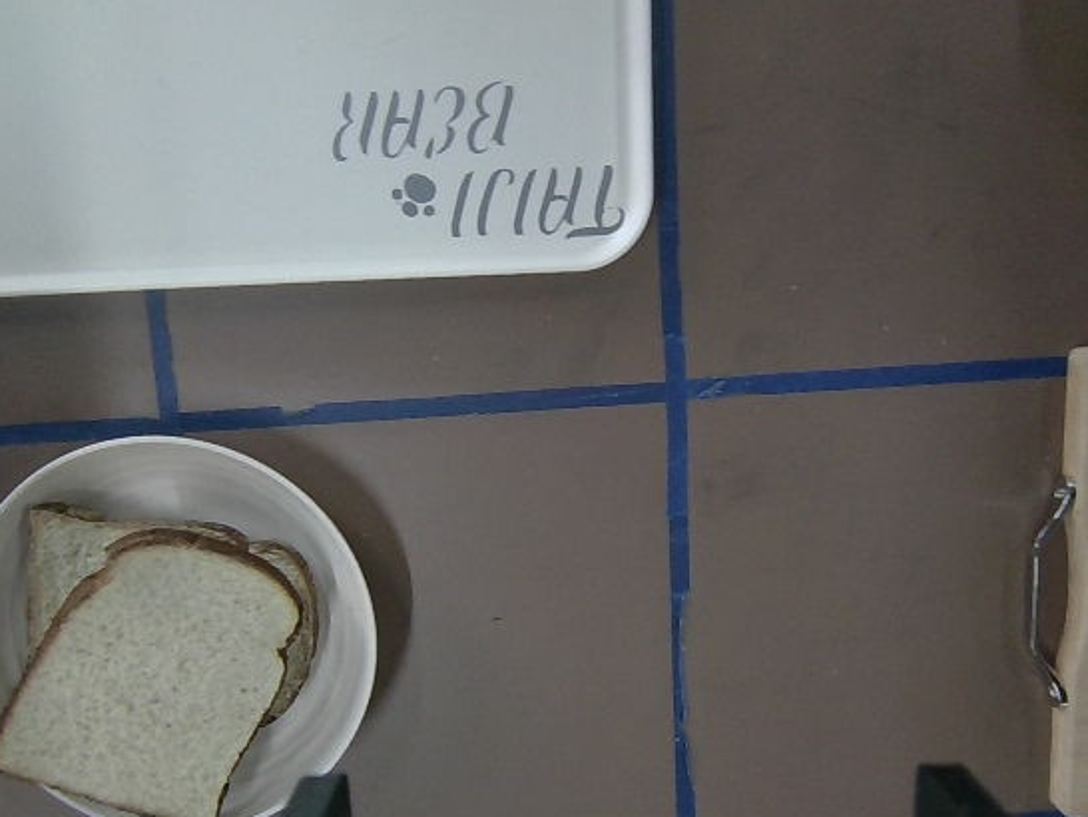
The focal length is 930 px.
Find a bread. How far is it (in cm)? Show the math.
Location: (144, 694)
Opposite edges: (94, 797), (217, 540)
Apparent size = √((217 - 94)² + (797 - 540)²) = 285 px
True size ≈ 13.5 cm
Depth = focal length × true size / apparent size = 930 × 13.5 / 285 = 44.1 cm
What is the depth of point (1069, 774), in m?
0.47
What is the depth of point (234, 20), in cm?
41.7
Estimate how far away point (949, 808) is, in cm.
13.2
